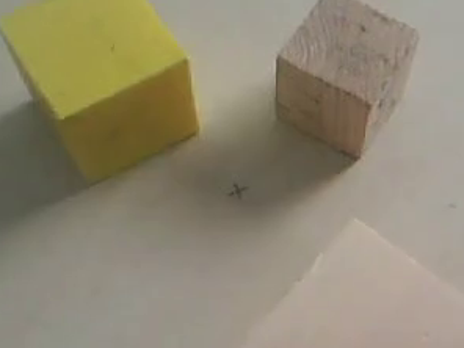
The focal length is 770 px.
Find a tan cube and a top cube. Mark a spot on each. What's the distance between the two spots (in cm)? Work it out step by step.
Tan cube: pixel (345, 61), depth ≈ 34.7 cm
Top cube: pixel (105, 66), depth ≈ 32.3 cm
Difference across the image ≈ 10.1 cm
Depth difference = 34.7 − 32.3 = 2.4 cm
Total distance = √(difference across the image² + depth difference²) = √(10.1² + 2.4²) = 10.4 cm
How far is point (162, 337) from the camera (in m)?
0.340
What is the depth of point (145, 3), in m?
0.337
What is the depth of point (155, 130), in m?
0.357
